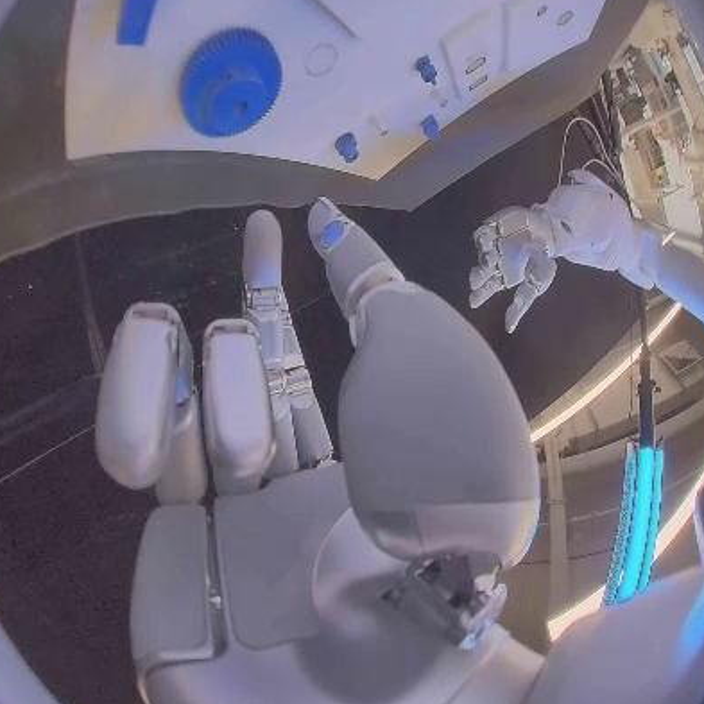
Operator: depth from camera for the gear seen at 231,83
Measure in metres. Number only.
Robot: 0.081
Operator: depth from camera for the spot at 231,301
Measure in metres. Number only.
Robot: 0.671
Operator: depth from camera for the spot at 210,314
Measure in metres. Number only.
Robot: 0.628
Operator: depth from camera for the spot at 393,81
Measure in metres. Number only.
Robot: 0.160
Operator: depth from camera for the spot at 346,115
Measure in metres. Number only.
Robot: 0.182
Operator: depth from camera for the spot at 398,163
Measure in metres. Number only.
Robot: 0.345
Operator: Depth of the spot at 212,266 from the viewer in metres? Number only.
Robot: 0.622
